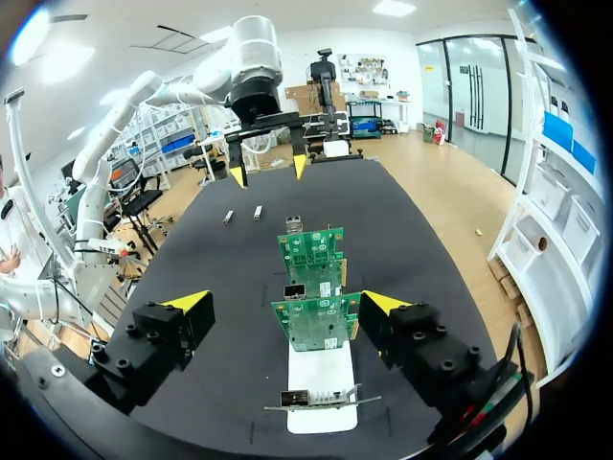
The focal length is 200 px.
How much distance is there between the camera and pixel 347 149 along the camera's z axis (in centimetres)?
210.1

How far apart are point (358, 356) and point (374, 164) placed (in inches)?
24.14

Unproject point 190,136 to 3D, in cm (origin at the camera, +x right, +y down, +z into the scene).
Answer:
(-211.7, -177.2, 346.0)

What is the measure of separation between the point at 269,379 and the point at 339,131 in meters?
2.959

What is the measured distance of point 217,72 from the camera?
319 mm

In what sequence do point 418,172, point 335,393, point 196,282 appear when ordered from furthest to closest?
1. point 418,172
2. point 196,282
3. point 335,393

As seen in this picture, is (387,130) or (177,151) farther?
(177,151)

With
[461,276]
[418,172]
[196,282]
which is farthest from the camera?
[418,172]

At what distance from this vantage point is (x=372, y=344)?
0.216 m

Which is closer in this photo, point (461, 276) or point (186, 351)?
point (186, 351)

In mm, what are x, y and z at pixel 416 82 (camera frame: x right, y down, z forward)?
(2535, -2924, 2860)

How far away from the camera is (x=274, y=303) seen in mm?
136

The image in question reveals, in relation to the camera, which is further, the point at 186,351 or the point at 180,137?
the point at 180,137

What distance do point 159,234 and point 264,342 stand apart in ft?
7.665

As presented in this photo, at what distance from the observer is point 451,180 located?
71.17 inches

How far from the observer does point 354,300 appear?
0.445 ft

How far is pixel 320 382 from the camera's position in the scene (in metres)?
0.186

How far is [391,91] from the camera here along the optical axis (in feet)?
10.045

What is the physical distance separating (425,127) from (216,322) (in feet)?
13.501

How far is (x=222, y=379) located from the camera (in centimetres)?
20.1

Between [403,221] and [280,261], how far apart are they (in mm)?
275

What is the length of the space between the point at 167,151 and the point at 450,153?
218.89 inches

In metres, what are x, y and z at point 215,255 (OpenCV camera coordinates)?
(-0.169, 0.069, 0.413)
